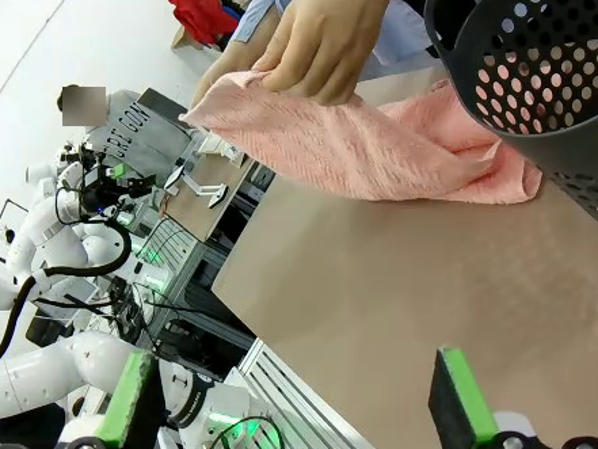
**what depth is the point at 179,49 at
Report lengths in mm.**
4437 millimeters

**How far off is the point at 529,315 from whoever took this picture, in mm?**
455 millimeters

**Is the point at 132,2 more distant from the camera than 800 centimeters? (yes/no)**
no

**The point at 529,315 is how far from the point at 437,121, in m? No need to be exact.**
0.35 meters

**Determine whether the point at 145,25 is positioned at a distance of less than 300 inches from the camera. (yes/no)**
yes

